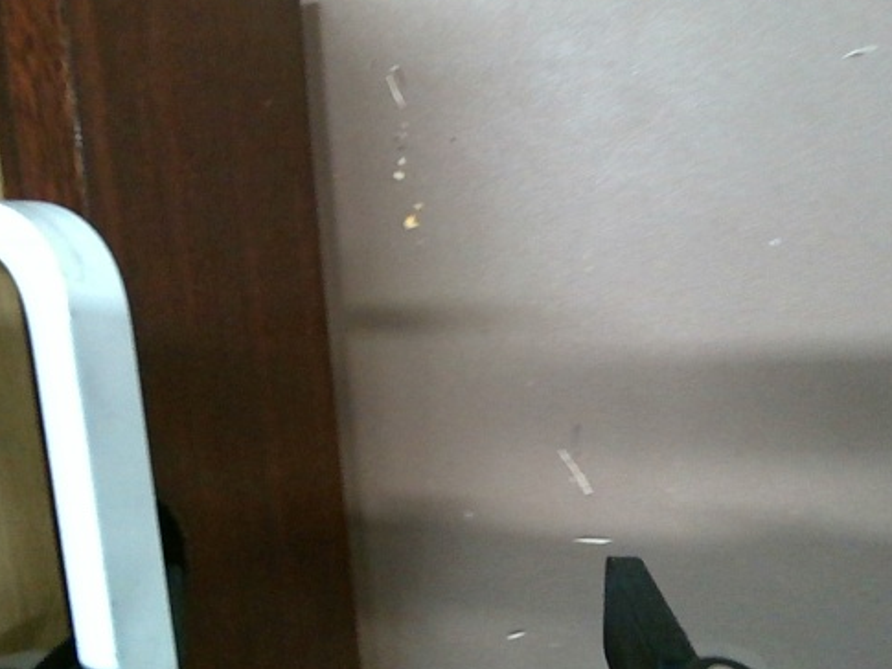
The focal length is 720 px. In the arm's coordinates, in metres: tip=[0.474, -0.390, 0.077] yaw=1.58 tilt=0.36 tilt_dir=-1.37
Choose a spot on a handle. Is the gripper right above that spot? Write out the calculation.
Handle: at (78, 462)
Going straight down, the gripper lands at: (499, 448)
Error right in the image ≈ -0.024 m
Error up in the image ≈ 0.047 m
Image right, in the arm's axes = (cos(yaw), sin(yaw)) = (cos(1.58), sin(1.58)) = (-0.009, 1.000)
Image up, in the arm's axes = (-sin(yaw), cos(yaw)) = (-1.000, -0.009)
Move = error right × image right + error up × image up = -0.024 × (-0.009, 1.000) + 0.047 × (-1.000, -0.009) = (-0.047, -0.024) m
Goal = tip + move = (0.474, -0.390) + (-0.047, -0.024) = (0.427, -0.414) m
Distance to move = √((-0.047)² + (-0.024)²) = 0.053 m
Lined up (within 0.02 m)? 0.053 ≥ 0.02, so no
